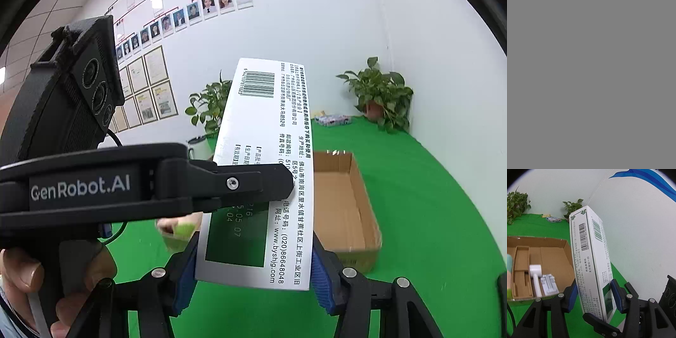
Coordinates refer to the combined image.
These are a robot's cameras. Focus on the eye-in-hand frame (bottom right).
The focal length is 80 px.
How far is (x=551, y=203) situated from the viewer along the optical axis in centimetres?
87.5

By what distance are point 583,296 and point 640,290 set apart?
2.165 feet

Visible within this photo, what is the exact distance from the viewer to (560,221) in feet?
3.135

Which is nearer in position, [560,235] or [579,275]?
[579,275]

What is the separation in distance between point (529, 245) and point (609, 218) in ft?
2.591

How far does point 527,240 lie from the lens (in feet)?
1.218

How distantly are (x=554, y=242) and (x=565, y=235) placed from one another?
0.286 meters

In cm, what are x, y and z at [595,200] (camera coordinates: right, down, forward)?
(4.4, -77.9, 98.3)

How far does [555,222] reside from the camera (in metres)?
0.879

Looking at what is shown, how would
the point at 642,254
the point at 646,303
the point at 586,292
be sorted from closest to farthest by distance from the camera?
the point at 646,303 < the point at 586,292 < the point at 642,254

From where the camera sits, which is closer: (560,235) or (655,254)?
(655,254)

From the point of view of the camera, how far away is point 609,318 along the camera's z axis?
88 millimetres

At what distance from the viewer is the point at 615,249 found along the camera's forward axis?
0.752m

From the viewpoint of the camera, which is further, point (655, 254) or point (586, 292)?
point (655, 254)

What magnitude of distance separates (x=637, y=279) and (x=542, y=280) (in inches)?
26.45

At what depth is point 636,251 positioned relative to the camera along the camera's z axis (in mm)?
589

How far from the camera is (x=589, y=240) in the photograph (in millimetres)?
101

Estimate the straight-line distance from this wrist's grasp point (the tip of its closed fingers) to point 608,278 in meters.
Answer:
0.025

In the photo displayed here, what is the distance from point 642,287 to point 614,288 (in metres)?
0.627

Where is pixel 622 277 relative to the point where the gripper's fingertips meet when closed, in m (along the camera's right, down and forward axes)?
(0.283, 0.171, 0.542)

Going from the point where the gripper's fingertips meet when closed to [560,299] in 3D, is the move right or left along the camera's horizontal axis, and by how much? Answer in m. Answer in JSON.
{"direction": "left", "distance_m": 0.040}

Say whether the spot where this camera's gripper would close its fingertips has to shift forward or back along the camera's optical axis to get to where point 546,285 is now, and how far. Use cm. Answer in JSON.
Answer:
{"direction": "forward", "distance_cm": 15.2}

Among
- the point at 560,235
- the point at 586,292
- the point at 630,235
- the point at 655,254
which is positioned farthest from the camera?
the point at 560,235

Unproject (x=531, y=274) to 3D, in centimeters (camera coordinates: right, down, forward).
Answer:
(-25.7, 8.2, 25.9)

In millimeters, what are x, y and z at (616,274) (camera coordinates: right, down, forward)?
(222, 183, 659)

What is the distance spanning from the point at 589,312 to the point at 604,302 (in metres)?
0.029

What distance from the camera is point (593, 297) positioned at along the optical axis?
0.089 meters
